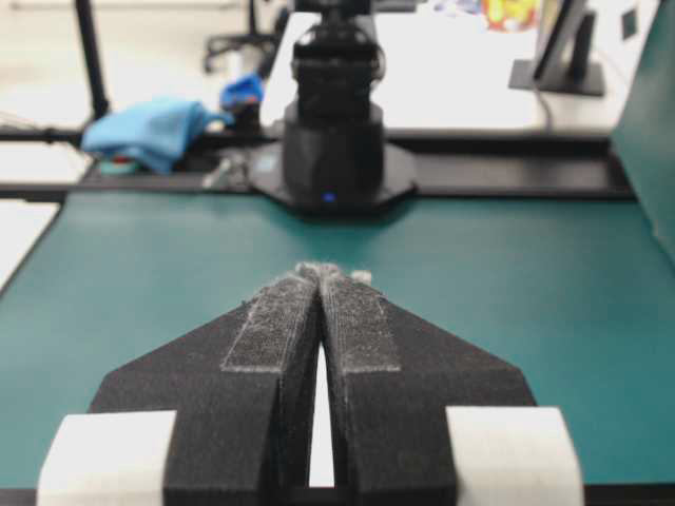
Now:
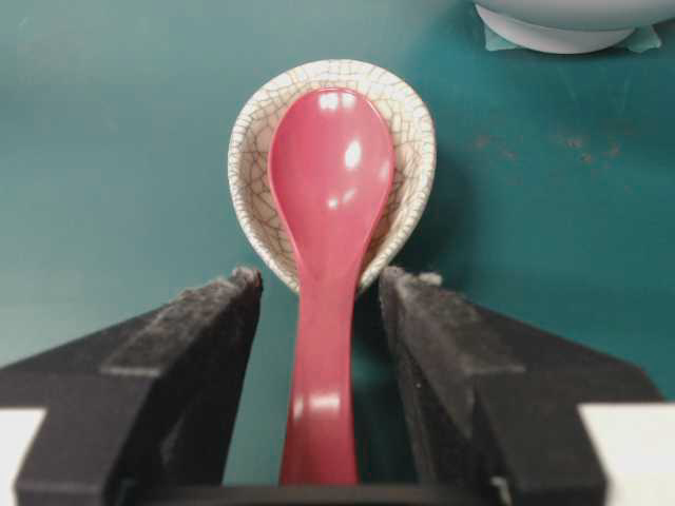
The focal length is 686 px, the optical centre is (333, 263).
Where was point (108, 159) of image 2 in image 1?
out of view
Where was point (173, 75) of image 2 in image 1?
out of view
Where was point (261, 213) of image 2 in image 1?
out of view
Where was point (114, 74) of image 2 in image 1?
out of view
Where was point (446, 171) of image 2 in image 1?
out of view
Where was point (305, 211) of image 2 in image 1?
out of view
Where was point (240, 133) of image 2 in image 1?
out of view
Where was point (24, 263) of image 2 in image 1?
out of view
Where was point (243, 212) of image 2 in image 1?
out of view
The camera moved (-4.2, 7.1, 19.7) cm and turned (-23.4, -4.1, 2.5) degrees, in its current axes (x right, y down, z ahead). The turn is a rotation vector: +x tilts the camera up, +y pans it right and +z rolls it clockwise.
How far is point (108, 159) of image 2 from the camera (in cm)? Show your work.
Same point in image 1: out of view, so can't triangulate
Estimated depth ≈ 24.6 cm
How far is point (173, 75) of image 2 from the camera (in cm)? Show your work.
Same point in image 1: out of view, so can't triangulate
Estimated depth ≈ 27.0 cm
